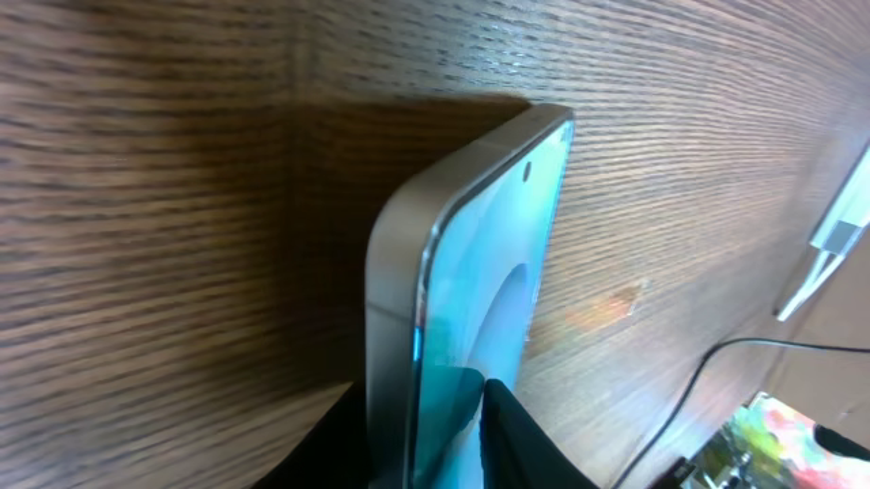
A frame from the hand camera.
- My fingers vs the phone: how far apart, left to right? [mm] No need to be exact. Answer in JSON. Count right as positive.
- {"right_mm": 4}
